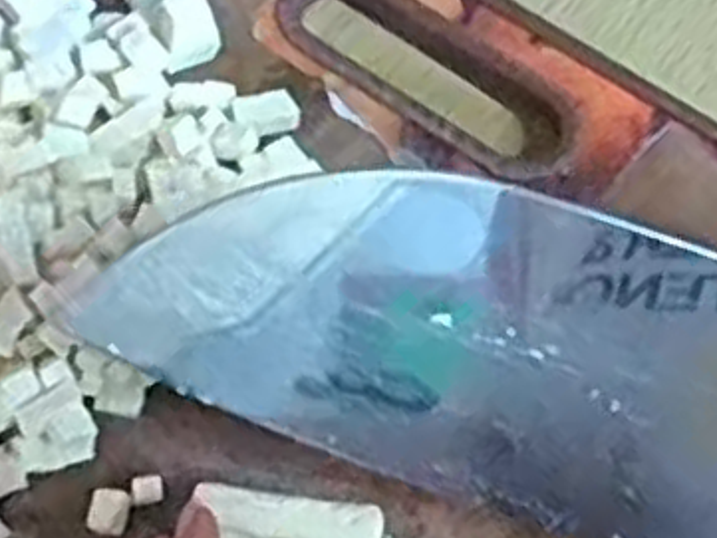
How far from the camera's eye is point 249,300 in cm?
28.3

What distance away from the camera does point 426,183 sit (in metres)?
0.268

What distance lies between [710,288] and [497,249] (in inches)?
1.91

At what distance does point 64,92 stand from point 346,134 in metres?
0.090

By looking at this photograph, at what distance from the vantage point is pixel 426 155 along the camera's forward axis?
409mm

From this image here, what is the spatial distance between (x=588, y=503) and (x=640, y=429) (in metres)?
0.025

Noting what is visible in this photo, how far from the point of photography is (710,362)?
0.945 feet

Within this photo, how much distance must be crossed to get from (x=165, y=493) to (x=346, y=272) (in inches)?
4.61

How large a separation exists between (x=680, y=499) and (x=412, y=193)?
106 millimetres

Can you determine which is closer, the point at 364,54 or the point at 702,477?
the point at 702,477

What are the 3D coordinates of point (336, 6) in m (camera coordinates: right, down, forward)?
(-0.008, -0.093, 0.450)

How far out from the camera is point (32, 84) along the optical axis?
15.25 inches

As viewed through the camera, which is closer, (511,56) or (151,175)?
(151,175)

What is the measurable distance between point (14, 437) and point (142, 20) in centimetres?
13.8

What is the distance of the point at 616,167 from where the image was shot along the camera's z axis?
404mm

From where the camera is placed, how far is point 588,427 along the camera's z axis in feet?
0.976

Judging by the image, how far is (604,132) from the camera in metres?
0.408

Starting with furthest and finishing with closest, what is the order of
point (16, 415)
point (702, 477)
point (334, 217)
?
point (16, 415) → point (702, 477) → point (334, 217)

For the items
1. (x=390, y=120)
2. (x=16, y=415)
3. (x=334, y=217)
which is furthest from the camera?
(x=390, y=120)

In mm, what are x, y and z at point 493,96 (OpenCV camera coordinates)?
(47, -59, 435)

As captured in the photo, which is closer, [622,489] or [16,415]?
[622,489]

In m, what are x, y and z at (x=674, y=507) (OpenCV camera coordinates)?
(0.077, 0.058, 0.310)

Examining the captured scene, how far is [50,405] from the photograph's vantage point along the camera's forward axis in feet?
1.173
